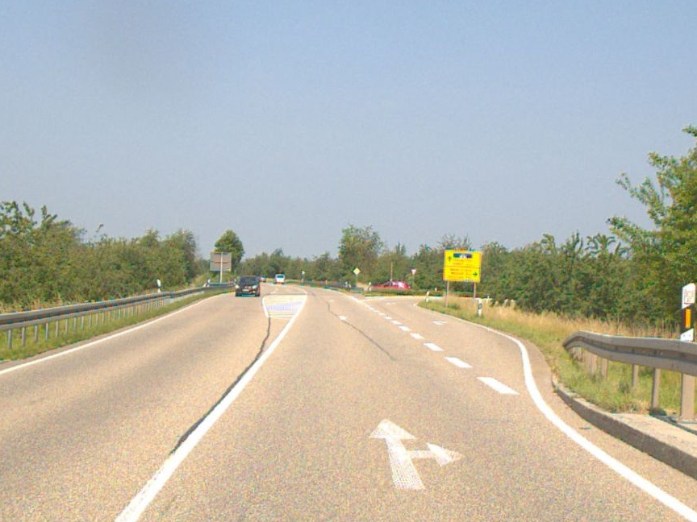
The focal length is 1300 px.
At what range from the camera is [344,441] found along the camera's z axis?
11.8 metres

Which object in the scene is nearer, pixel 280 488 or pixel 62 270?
pixel 280 488

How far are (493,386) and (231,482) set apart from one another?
31.7ft

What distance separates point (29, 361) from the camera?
22272 mm

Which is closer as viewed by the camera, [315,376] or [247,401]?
[247,401]

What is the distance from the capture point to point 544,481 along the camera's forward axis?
981 centimetres

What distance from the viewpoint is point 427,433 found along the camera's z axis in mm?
12618

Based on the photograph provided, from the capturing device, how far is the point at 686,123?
24.5 meters

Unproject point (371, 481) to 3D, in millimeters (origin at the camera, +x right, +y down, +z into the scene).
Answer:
(170, 1552, 9595)

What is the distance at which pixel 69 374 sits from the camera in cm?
1940

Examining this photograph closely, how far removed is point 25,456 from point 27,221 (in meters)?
55.2

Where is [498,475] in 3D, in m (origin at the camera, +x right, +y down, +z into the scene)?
(1.15, 1.57, 9.96)

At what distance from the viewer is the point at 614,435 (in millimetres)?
12840

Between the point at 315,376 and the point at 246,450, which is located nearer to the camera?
the point at 246,450

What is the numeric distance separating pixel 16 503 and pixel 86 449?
8.41 feet

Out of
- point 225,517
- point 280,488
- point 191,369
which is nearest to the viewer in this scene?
point 225,517

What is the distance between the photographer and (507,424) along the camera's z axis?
1362cm

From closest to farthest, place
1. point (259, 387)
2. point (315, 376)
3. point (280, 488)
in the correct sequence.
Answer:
point (280, 488)
point (259, 387)
point (315, 376)

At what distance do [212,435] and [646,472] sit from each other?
12.9ft

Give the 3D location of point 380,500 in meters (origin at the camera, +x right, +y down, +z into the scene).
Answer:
(0.22, 1.55, 8.79)

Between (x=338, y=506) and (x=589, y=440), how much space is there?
4.58 metres

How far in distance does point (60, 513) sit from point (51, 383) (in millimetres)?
9852

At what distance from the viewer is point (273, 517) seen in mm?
8067
